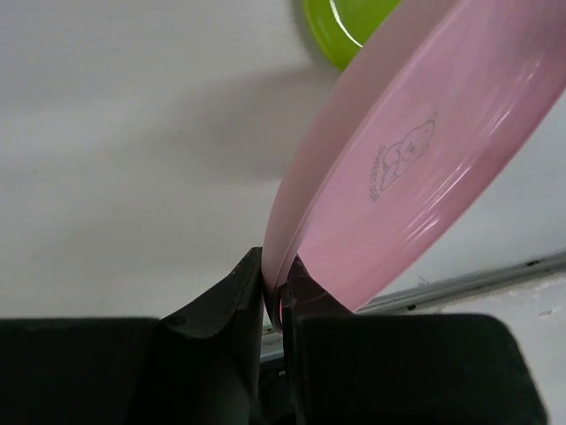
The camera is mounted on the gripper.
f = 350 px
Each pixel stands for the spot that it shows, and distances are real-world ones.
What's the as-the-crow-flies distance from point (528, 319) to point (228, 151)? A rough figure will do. 43 cm
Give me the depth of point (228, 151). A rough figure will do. 29 cm
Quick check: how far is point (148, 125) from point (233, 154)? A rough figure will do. 7 cm
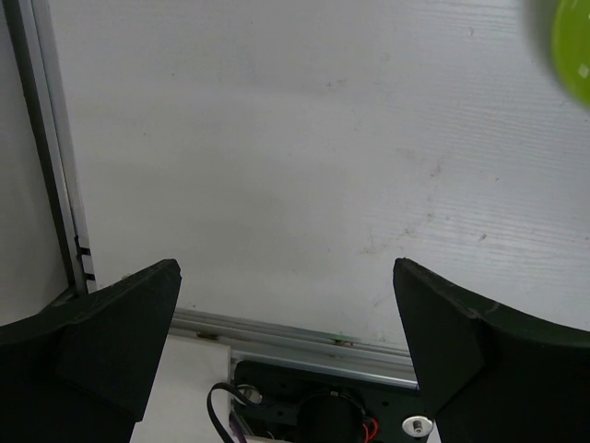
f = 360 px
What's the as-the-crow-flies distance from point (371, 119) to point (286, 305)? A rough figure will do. 17 cm
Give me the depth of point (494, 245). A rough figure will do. 27 cm
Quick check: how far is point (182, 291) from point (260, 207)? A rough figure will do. 12 cm
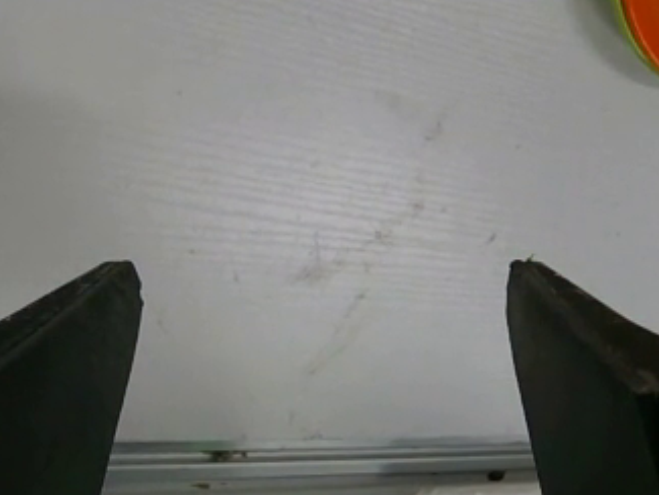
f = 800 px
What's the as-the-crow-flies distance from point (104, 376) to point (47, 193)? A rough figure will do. 17 cm
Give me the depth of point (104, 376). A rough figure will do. 13 cm
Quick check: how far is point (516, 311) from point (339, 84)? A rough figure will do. 18 cm
